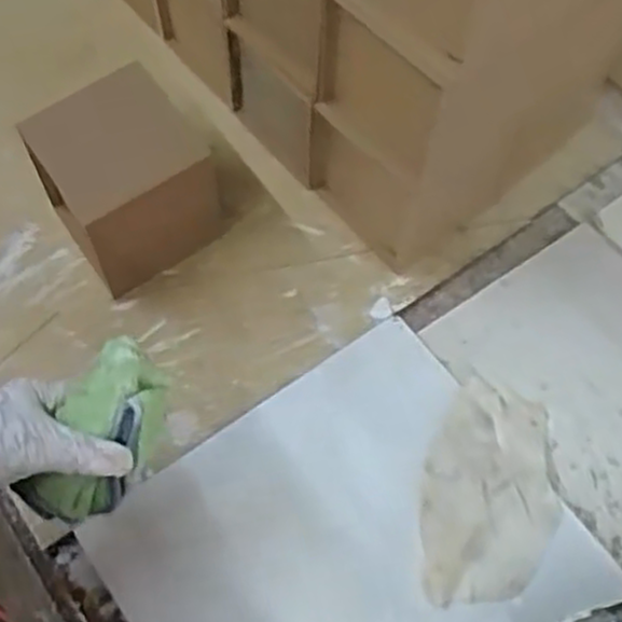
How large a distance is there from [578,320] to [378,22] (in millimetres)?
300

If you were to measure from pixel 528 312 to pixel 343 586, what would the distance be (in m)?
0.269

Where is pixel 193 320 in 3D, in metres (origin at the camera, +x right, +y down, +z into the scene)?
(-0.096, 0.008, 0.679)

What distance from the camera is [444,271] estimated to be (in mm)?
700

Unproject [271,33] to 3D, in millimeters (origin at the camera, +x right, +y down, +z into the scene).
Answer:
(-30, -203, 626)

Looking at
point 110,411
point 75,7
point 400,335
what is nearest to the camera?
point 110,411

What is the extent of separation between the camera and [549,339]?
0.679 metres

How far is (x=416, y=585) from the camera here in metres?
0.577

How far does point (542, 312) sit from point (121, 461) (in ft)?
1.229

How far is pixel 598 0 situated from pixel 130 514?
0.458m

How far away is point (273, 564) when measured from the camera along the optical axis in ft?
1.910

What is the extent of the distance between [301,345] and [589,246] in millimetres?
251

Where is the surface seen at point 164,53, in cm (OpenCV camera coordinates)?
(-14.3, -25.0, 81.9)

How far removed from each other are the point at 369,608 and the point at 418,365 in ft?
0.611

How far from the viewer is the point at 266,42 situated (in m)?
0.637

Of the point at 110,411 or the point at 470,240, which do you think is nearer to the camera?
the point at 110,411

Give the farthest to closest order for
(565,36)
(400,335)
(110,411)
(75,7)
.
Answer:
(75,7) > (400,335) > (565,36) > (110,411)

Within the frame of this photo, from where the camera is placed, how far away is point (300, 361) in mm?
661

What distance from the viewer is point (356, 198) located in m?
0.685

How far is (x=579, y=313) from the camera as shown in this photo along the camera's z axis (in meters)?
0.686

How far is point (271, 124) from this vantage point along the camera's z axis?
30.87 inches

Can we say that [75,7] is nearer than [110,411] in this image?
No
